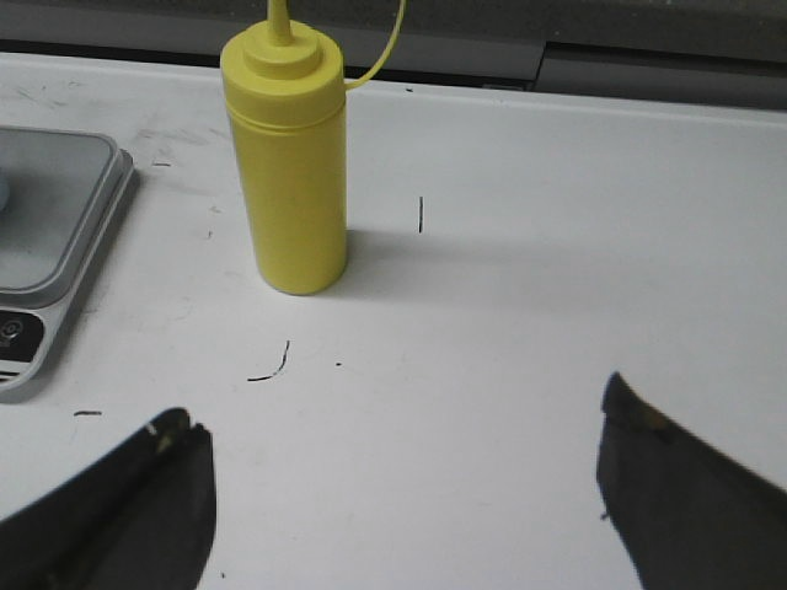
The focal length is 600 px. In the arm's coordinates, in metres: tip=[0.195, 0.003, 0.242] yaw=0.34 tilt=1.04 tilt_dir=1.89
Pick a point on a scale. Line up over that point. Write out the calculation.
Scale: pixel (67, 181)
Spot straight below the gripper: below the image
Error right in the image ~ -0.217 m
Error up in the image ~ 0.265 m
Image right, in the arm's axes = (cos(yaw), sin(yaw)) = (cos(0.34), sin(0.34)) = (0.943, 0.333)
Image up, in the arm's axes = (-sin(yaw), cos(yaw)) = (-0.333, 0.943)
Move = error right * image right + error up * image up = -0.217 * (0.943, 0.333) + 0.265 * (-0.333, 0.943) = (-0.293, 0.178) m
New position = tip + move = (0.195, 0.003) + (-0.293, 0.178) = (-0.098, 0.181) m
Distance to move = sqrt((-0.293)**2 + 0.178**2) = 0.343 m
Lined up before moving (within 0.02 m)? 0.343 >= 0.02, so no
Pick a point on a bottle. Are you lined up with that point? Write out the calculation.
Bottle: pixel (283, 68)
Spot straight below the gripper: below the image
Error right in the image ~ -0.051 m
Error up in the image ~ 0.208 m
Image right, in the arm's axes = (cos(yaw), sin(yaw)) = (cos(0.34), sin(0.34)) = (0.943, 0.333)
Image up, in the arm's axes = (-sin(yaw), cos(yaw)) = (-0.333, 0.943)
Move = error right * image right + error up * image up = -0.051 * (0.943, 0.333) + 0.208 * (-0.333, 0.943) = (-0.117, 0.179) m
New position = tip + move = (0.195, 0.003) + (-0.117, 0.179) = (0.078, 0.182) m
Distance to move = sqrt((-0.117)**2 + 0.179**2) = 0.214 m
Lined up (within 0.02 m)? 0.214 >= 0.02, so no
